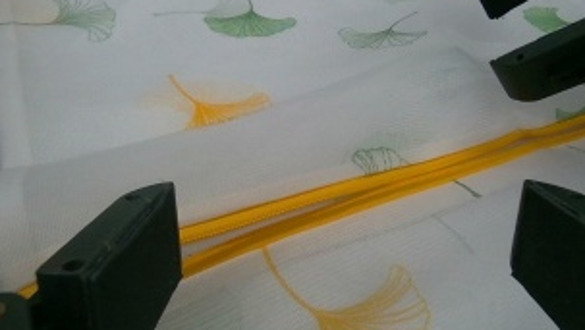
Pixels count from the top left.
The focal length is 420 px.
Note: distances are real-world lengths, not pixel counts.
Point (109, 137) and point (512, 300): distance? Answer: 164 millimeters
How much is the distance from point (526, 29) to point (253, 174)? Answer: 245 millimeters
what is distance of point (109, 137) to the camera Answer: 174 millimeters
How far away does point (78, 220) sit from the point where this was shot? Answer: 143 millimeters
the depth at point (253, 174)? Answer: 166 millimeters
